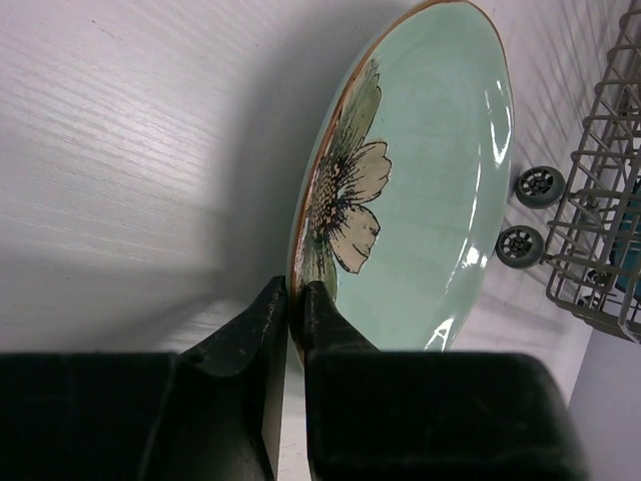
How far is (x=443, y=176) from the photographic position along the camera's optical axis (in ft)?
0.75

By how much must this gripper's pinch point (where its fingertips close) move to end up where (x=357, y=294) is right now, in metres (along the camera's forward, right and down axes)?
(0.049, 0.027, 0.008)

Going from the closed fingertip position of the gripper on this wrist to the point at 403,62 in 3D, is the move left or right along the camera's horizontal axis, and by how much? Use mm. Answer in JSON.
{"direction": "right", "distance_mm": 45}

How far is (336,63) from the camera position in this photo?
160 millimetres

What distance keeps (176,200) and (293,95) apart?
0.199ft

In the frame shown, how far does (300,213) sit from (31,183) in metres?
0.08

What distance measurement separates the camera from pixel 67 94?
0.10m

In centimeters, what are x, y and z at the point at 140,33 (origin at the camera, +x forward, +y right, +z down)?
(10.8, -4.8, -5.8)

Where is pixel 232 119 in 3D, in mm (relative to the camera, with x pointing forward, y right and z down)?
(134, -27, -42)

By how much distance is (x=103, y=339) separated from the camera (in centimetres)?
12.0

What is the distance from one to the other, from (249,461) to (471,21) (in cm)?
20.8

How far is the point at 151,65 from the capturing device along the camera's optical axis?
0.367 ft

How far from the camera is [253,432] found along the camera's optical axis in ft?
0.21

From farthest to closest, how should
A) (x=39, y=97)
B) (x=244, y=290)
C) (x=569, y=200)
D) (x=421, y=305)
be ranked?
1. (x=569, y=200)
2. (x=421, y=305)
3. (x=244, y=290)
4. (x=39, y=97)

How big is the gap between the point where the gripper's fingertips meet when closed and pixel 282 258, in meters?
0.02

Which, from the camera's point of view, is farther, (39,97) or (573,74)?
(573,74)

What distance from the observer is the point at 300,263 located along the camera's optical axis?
0.14 m

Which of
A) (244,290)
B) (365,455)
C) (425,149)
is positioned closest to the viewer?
(365,455)

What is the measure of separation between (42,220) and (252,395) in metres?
0.08

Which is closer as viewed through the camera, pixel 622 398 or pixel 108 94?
pixel 108 94

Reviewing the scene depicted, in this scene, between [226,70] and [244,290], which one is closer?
[226,70]

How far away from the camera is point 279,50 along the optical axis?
140 millimetres

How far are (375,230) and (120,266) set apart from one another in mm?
119

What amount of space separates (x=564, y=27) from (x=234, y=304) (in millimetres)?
362

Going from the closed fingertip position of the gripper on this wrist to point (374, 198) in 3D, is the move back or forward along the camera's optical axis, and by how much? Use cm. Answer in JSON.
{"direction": "forward", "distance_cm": 4.0}

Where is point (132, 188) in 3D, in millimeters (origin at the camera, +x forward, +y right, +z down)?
(116, -53, -16)

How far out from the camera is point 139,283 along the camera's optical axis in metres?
0.12
